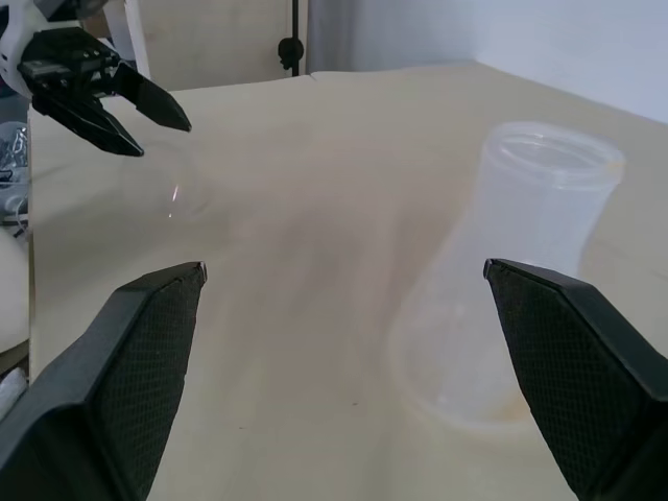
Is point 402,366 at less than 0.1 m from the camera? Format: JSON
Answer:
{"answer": false}
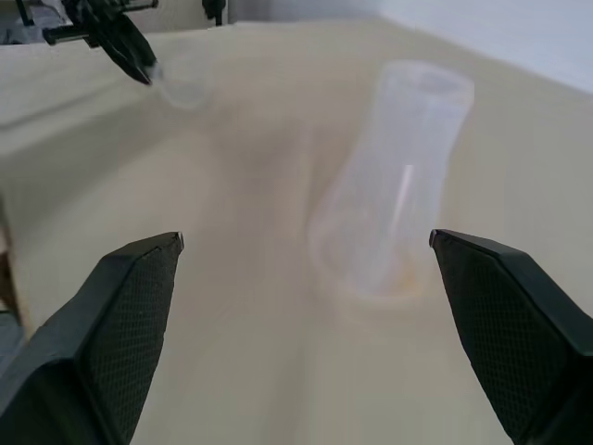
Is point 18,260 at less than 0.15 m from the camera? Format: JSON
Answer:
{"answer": false}
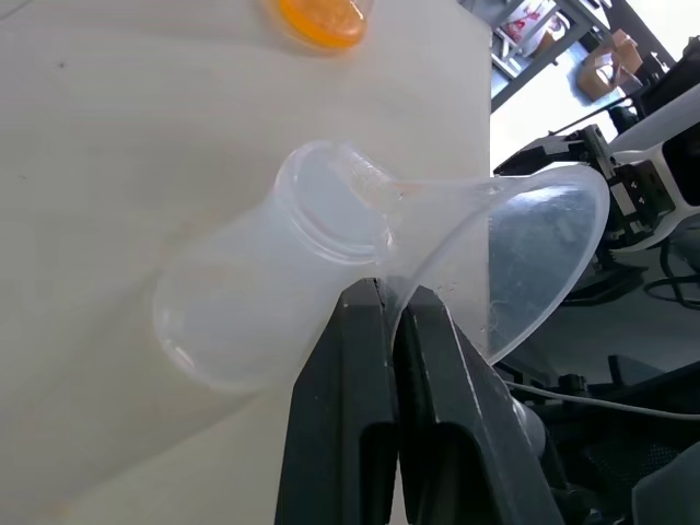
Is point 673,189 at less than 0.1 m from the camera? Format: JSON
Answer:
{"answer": false}
